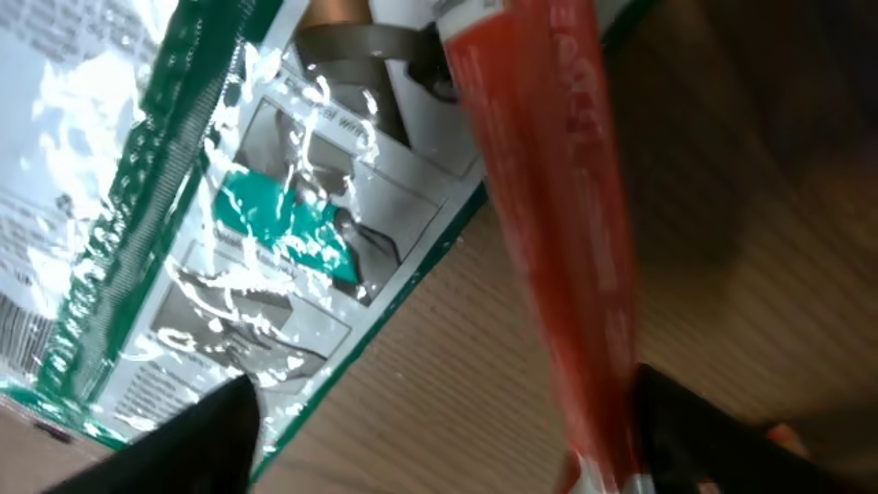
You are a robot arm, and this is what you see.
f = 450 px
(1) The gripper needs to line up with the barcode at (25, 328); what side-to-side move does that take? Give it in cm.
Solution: About 13.0 cm left, I think.
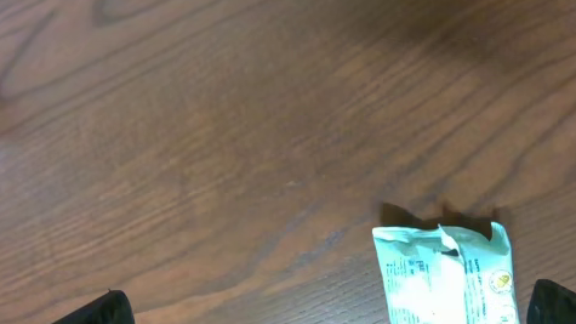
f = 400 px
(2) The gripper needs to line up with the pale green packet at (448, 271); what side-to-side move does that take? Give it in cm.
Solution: About 6.9 cm right, I think.
